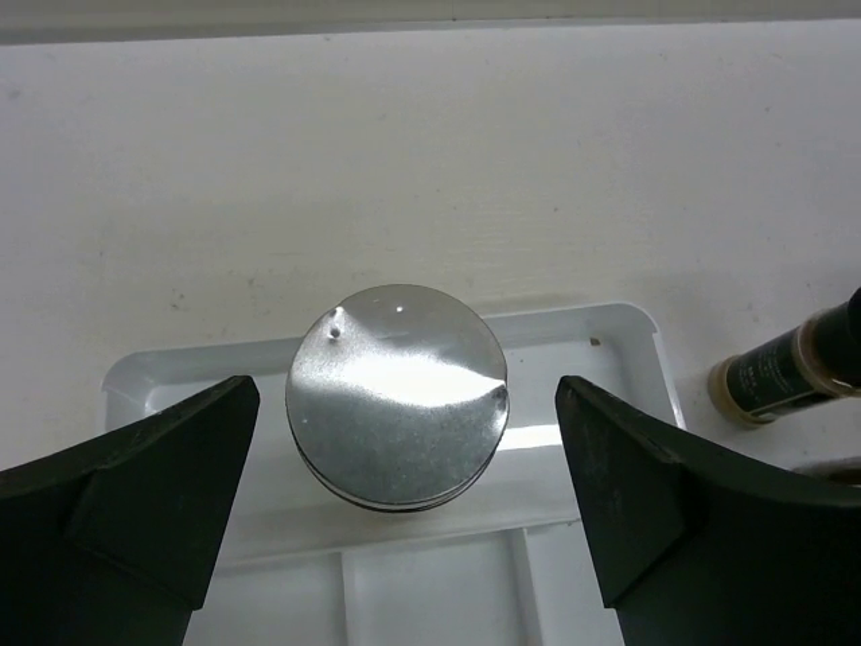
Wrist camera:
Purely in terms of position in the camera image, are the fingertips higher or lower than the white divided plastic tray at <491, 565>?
Higher.
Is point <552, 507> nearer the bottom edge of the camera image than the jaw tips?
Yes.
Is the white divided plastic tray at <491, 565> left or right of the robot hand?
Right.
